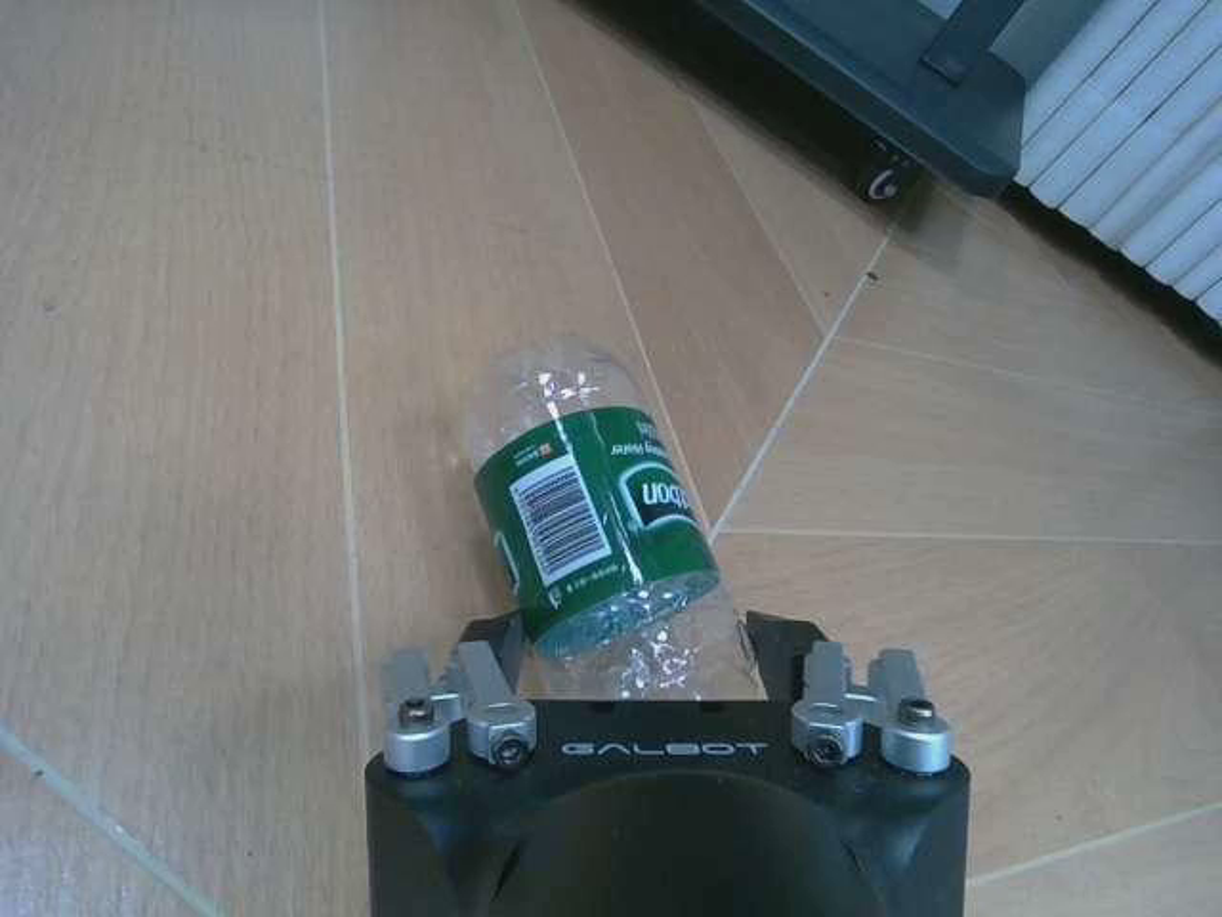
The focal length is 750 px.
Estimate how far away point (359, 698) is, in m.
0.209
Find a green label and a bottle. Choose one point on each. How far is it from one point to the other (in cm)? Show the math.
Green label: pixel (583, 497), depth: about 19.8 cm
Bottle: pixel (621, 597), depth: about 18.7 cm
Gap across the image: about 2.6 cm
Depth gap = 19.8 - 18.7 = 1.1 cm
Total distance = sqrt(gap across the image^2 + depth gap^2) = sqrt(2.6^2 + 1.1^2) = 2.8 cm
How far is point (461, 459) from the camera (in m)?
0.275
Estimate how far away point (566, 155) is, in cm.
44.9
